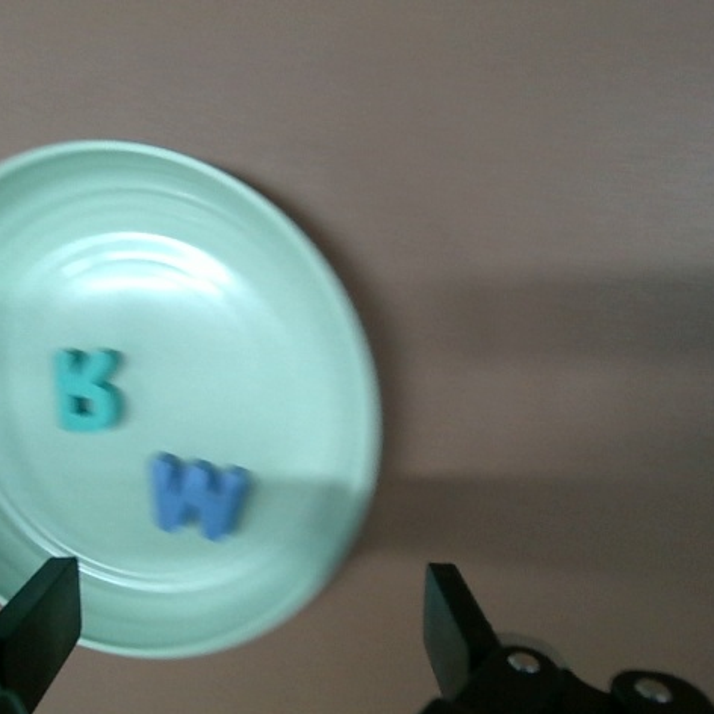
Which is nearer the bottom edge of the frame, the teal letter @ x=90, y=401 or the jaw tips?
The jaw tips

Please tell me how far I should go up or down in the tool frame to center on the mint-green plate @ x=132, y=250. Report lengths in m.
Up: 0.103 m

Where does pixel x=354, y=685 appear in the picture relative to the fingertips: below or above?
Below

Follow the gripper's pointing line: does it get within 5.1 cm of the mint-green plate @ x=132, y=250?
Nope

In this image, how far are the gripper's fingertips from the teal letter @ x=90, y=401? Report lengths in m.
About 0.117 m

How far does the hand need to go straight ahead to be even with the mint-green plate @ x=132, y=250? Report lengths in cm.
About 7.2 cm

